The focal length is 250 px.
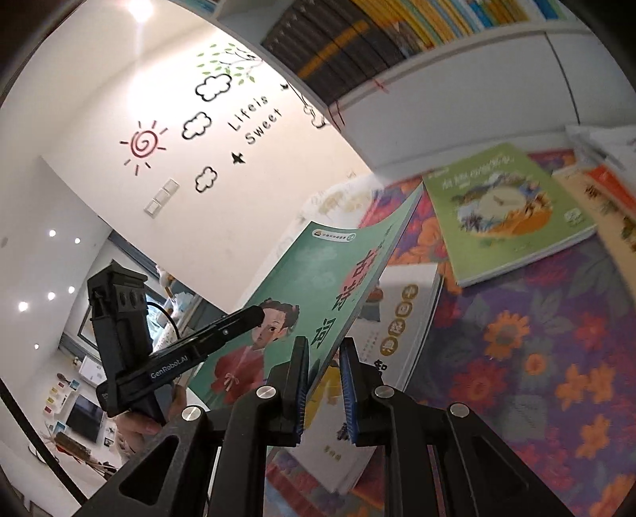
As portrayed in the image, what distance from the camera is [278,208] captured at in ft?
5.171

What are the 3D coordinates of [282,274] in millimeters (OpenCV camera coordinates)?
(-31, -5, 207)

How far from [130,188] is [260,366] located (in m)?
1.517

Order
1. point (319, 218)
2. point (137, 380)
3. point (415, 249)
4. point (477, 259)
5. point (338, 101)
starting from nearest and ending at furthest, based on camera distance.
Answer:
point (137, 380), point (477, 259), point (415, 249), point (338, 101), point (319, 218)

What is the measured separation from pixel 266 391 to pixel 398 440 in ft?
0.146

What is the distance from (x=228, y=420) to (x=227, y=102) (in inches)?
74.70

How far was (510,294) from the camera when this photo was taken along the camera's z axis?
0.155 m

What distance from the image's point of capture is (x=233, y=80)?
4.253 ft

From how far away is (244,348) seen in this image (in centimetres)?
17.1

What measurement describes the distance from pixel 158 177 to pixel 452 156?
58.68 inches

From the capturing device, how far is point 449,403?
14.6 cm

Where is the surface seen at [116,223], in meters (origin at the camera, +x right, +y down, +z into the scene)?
(-1.154, -0.326, 1.033)

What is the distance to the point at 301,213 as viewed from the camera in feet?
2.262

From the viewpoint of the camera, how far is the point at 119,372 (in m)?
0.112

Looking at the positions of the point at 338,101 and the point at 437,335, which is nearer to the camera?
the point at 437,335

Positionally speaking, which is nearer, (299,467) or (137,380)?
(137,380)

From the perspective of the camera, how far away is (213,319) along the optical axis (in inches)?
59.34
